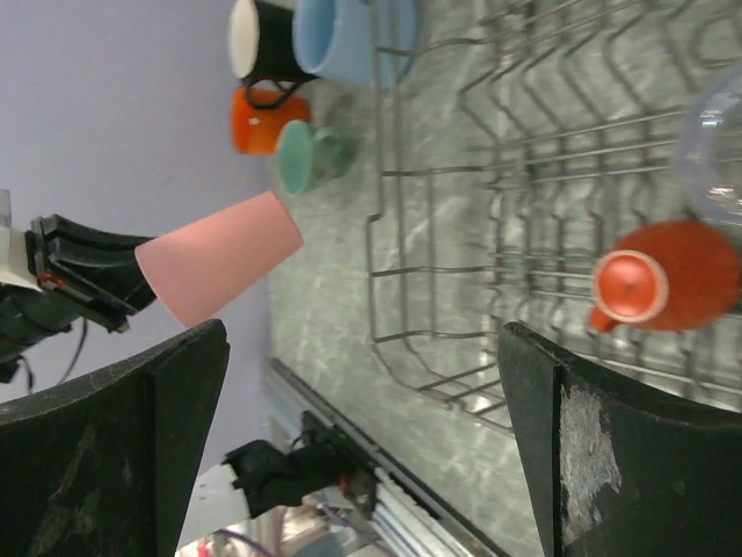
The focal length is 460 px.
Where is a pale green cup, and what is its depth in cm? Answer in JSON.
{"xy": [313, 156], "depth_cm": 52.0}
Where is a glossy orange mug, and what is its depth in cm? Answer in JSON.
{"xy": [668, 277], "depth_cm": 22.2}
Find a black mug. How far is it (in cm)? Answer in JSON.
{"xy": [261, 45], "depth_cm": 48.8}
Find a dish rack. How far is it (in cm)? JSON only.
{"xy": [583, 86], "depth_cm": 31.0}
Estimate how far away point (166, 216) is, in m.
0.74
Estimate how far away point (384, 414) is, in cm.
55.3
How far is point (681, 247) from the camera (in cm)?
23.2
